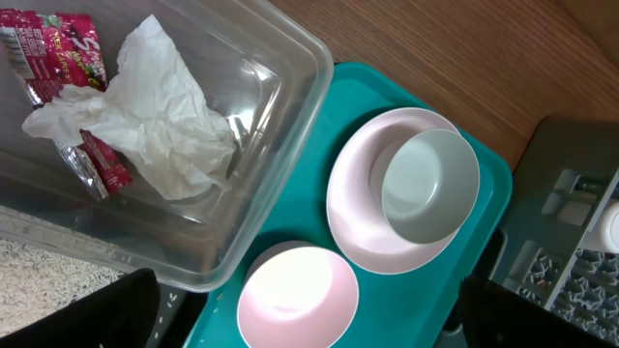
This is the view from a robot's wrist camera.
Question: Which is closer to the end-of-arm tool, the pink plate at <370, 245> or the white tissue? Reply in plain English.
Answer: Among the pink plate at <370, 245> and the white tissue, the end effector's fingertips are closer to the white tissue.

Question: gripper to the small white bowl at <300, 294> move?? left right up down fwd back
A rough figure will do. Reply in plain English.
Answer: Measured from the fingertips in the gripper frame, the small white bowl at <300, 294> lies 0 inches left, 8 inches down and 7 inches forward.

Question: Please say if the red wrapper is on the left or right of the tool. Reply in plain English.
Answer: The red wrapper is positioned to the gripper's left.

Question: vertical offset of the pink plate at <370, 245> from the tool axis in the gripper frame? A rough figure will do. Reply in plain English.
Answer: The TCP, moving up or down in the gripper's frame to center on the pink plate at <370, 245>, needs to go 6 inches down.

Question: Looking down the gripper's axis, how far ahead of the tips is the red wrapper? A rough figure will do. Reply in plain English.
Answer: Only counting the approach direction, the red wrapper is forward of the fingertip plane by 7 inches.

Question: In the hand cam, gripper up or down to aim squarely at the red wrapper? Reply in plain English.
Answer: To line up on the red wrapper, the camera view shows the gripper should go up.

